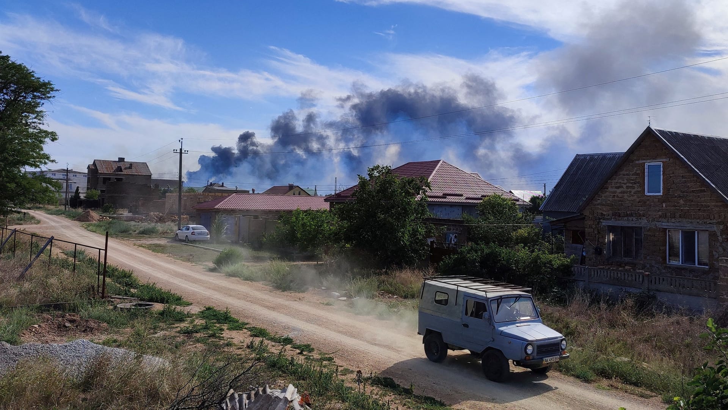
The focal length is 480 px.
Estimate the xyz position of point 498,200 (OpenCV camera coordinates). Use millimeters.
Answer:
(8264, -291, 29297)

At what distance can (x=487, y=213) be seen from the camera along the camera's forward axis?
1142 inches

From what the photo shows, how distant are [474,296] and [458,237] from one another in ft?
52.6

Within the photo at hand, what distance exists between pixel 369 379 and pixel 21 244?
24.3 meters

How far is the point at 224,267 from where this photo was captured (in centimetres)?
2559

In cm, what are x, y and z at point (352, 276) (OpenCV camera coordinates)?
(-56, 333, 2227)

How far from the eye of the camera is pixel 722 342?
3596 millimetres

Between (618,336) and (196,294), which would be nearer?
(618,336)

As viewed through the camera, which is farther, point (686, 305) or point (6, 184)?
point (6, 184)

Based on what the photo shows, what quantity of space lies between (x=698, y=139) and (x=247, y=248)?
2899cm

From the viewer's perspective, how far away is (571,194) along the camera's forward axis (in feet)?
114

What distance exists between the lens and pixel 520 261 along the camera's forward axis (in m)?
19.7

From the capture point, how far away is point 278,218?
39.7 meters

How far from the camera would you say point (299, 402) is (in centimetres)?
701

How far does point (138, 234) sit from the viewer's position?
153 feet

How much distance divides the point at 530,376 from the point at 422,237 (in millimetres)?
13560

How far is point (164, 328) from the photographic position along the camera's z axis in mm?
13211

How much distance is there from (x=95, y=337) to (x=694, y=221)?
21512 mm

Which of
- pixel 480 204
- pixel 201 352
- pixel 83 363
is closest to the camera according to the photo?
pixel 83 363

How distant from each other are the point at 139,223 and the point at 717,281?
53645 millimetres

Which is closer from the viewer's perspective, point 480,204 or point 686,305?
point 686,305

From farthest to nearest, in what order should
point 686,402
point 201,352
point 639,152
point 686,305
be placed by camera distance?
point 639,152
point 686,305
point 201,352
point 686,402

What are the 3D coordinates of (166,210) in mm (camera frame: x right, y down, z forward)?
(-27671, 771, 67000)
